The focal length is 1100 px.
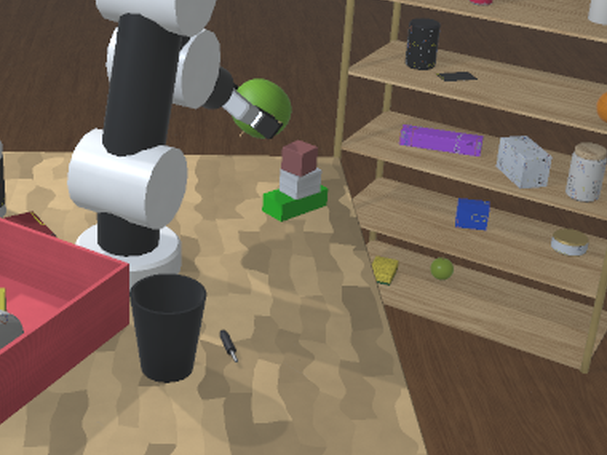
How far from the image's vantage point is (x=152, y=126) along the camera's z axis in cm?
117.7

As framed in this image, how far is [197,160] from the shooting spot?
154.8cm

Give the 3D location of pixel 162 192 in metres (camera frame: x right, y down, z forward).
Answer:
(-0.155, -0.039, 1.194)

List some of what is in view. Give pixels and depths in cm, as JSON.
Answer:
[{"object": "block", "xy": [291, 206], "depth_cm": 140.2}, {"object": "cup", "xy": [166, 331], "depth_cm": 104.5}]

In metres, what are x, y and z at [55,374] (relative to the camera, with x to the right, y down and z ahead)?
(-0.244, 0.145, 1.066)

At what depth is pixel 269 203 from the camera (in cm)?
140.8

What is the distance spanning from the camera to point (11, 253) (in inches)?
47.57

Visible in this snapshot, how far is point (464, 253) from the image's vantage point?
269.4cm

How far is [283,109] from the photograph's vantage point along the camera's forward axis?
1.472 meters

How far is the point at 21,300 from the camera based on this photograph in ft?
3.899

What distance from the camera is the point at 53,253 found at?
117.6cm
